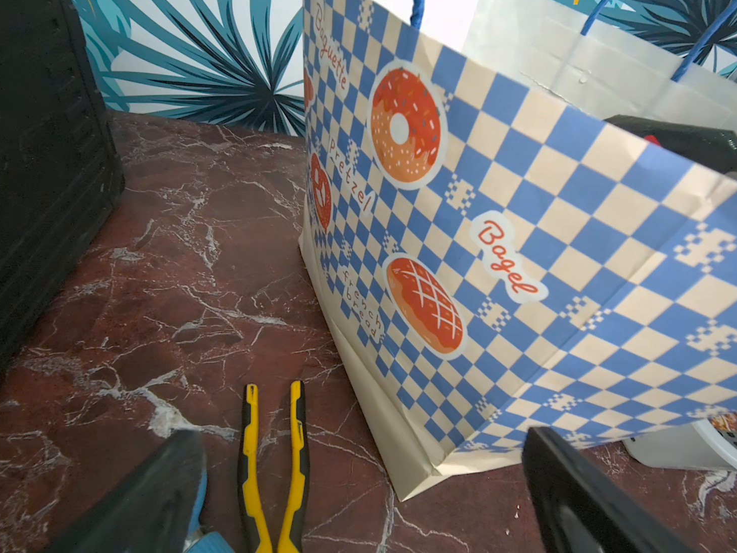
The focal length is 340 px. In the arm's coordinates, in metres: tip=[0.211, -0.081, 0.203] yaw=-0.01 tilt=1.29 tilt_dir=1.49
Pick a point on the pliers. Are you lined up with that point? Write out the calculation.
Pliers: pixel (250, 505)
Spot straight below the gripper: (290, 549)
Offset right in the image ≈ -0.031 m
Offset up in the image ≈ 0.020 m
Image right, in the arm's axes = (cos(yaw), sin(yaw)) = (cos(-0.01), sin(-0.01)) = (1.000, -0.010)
Image up, in the arm's axes = (-sin(yaw), cos(yaw)) = (0.010, 1.000)
Move = offset right × image right + offset up × image up = -0.031 × (1.000, -0.010) + 0.020 × (0.010, 1.000) = (-0.031, 0.020) m
Target = tip + move = (0.211, -0.081) + (-0.031, 0.020) = (0.180, -0.061) m
Length of the move = √((-0.031)² + 0.020²) = 0.037 m
Lined up (within 0.02 m)? 0.037 ≥ 0.02, so no
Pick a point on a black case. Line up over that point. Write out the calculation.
Black case: pixel (2, 185)
Spot straight below the gripper: (290, 549)
Offset right in the image ≈ -0.236 m
Offset up in the image ≈ 0.165 m
Image right, in the arm's axes = (cos(yaw), sin(yaw)) = (cos(-0.01), sin(-0.01)) = (1.000, -0.010)
Image up, in the arm's axes = (-sin(yaw), cos(yaw)) = (0.010, 1.000)
Move = offset right × image right + offset up × image up = -0.236 × (1.000, -0.010) + 0.165 × (0.010, 1.000) = (-0.234, 0.167) m
Target = tip + move = (0.211, -0.081) + (-0.234, 0.167) = (-0.023, 0.086) m
Length of the move = √((-0.234)² + 0.167²) = 0.287 m
Lined up to begin with (within 0.02 m)? 0.287 ≥ 0.02, so no
